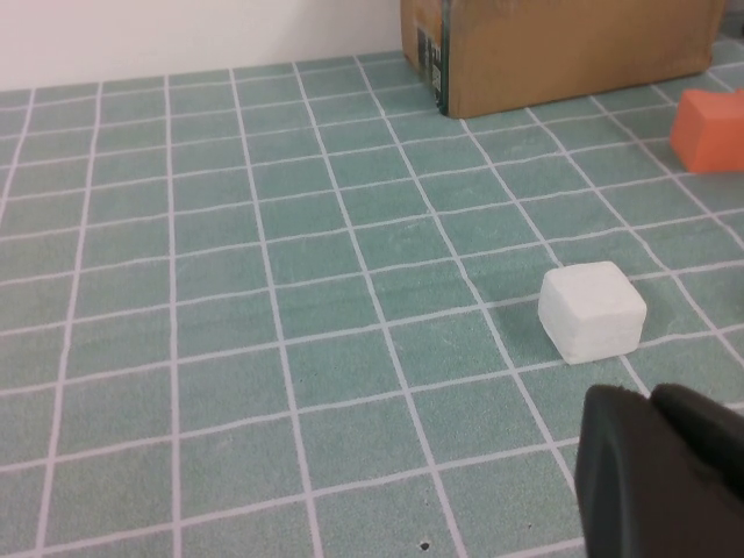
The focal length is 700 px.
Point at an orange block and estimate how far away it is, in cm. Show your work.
Pixel: (709, 131)
Edge pixels: (706, 92), (706, 172)
Span in the image = 172 - 92 = 80 px
Physical span ≈ 4.7 cm
Distance = focal length * physical span / span in the image = 700 * 4.7 / 80 = 41.1 cm
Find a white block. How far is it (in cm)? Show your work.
Pixel: (591, 309)
Edge pixels: (541, 322), (643, 300)
Span in the image = sqrt((643 - 541)^2 + (322 - 300)^2) = 104 px
Physical span ≈ 4.6 cm
Distance = focal length * physical span / span in the image = 700 * 4.6 / 104 = 31.0 cm
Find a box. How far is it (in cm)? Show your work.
Pixel: (557, 45)
Edge pixels: (407, 59), (712, 59)
Span in the image = 712 - 407 = 305 px
Physical span ≈ 21.9 cm
Distance = focal length * physical span / span in the image = 700 * 21.9 / 305 = 50.3 cm
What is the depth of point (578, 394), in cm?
30.9
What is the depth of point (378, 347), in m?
0.335
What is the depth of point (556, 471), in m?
0.281
